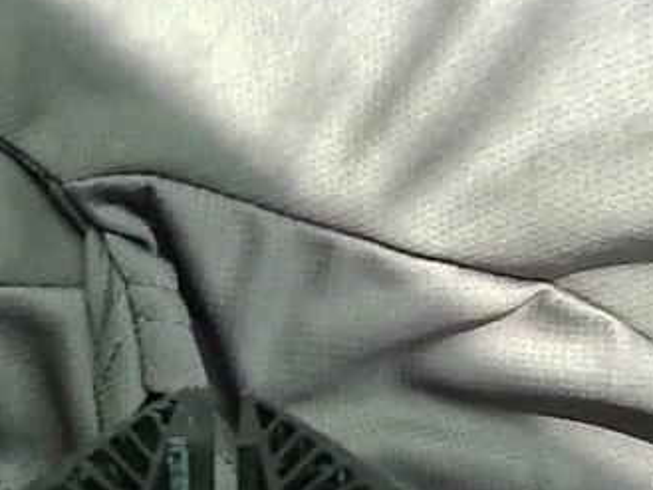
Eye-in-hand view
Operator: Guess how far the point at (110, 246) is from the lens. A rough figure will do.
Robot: 156mm.
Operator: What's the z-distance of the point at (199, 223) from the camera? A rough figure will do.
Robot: 153mm.
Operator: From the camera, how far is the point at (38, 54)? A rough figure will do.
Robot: 148mm.
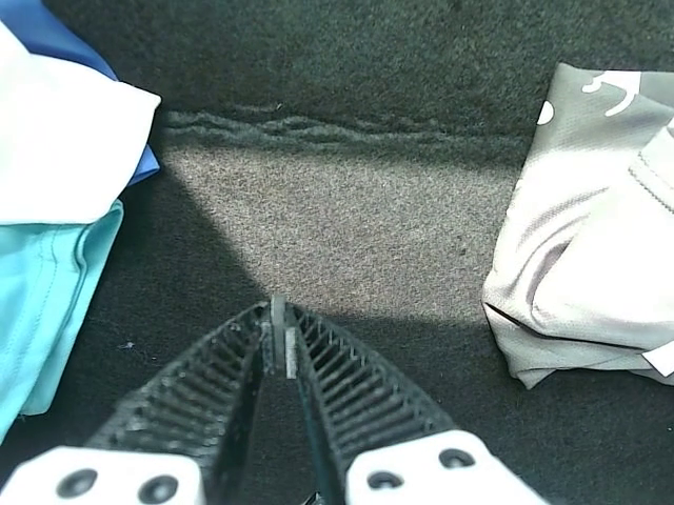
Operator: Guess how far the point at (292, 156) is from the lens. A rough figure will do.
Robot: 222mm.
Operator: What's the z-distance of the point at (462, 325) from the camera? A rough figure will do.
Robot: 243mm.
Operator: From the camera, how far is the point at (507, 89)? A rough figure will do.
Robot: 215mm.
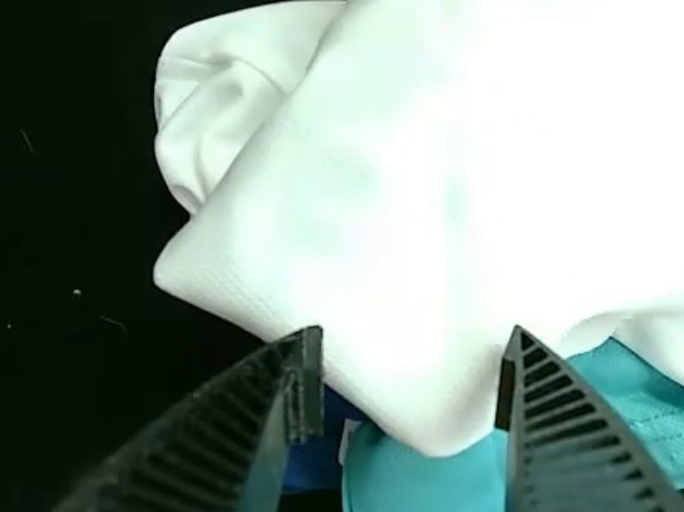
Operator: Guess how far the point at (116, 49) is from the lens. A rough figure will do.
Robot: 221mm.
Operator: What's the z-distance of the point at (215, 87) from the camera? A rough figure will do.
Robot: 191mm.
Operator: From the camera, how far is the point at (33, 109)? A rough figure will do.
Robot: 226mm.
